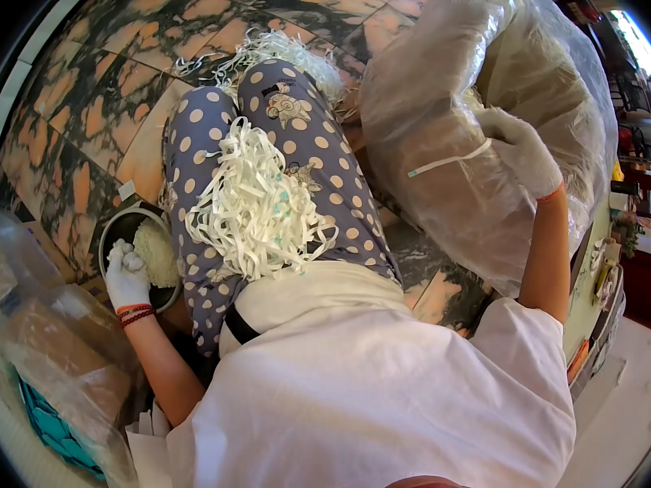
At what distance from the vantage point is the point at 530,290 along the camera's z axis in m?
0.27

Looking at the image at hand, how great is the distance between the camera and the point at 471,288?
3.114 feet

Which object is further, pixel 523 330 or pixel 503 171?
pixel 503 171

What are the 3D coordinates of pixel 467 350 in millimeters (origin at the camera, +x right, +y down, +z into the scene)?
(153, 113, 220)

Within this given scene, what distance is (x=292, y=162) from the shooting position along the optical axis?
0.32 metres

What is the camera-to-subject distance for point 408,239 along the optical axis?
839 mm

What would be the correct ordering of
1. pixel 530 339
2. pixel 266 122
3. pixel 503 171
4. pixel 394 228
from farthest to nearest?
pixel 394 228 → pixel 266 122 → pixel 503 171 → pixel 530 339

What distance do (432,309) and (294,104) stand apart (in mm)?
892

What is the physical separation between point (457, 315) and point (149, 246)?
1.17 m

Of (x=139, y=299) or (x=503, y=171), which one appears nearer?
(x=503, y=171)

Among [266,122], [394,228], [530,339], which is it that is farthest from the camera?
[394,228]

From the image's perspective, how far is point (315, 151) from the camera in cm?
31.7

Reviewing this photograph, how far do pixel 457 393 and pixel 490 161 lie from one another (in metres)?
0.27

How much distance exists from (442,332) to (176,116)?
436 mm

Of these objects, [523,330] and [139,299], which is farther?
[139,299]

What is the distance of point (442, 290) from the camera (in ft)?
3.01

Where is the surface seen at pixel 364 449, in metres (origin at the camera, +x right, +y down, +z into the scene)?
(0.028, 0.150, 0.136)

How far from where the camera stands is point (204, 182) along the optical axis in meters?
0.30

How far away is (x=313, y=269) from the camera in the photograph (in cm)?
32.9

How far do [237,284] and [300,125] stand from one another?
238 mm

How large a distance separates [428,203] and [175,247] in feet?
1.39

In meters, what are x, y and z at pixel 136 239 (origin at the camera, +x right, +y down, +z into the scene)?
(-0.520, -0.021, 0.546)

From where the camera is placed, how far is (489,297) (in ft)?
3.22
